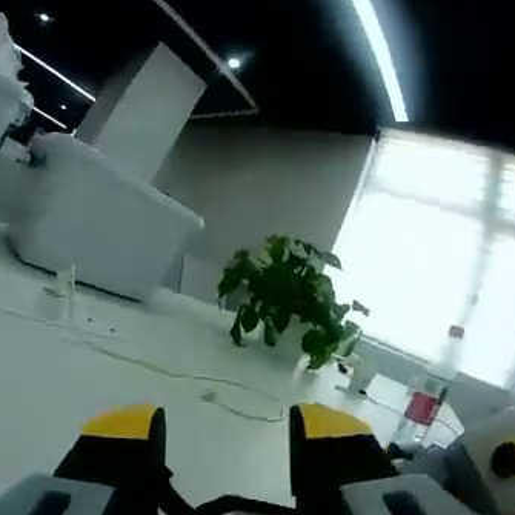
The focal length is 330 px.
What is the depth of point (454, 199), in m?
2.138
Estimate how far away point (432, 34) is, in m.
1.612
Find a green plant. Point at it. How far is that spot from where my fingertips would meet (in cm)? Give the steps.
Where the fingertips would meet: at (222, 375), depth ~ 12.4 cm
Green plant: at (285, 283), depth ~ 79.5 cm
Ahead = object depth - fingertip depth = 79.5 - 12.4 = 67.1 cm
Right of the fingertips ~ 14.2 cm
Down from the fingertips ~ 3.2 cm
Total distance = sqrt(ahead**2 + right**2 + down**2) = sqrt(67.1**2 + 14.2**2 + 3.2**2) = 68.7 cm
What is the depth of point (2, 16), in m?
0.327
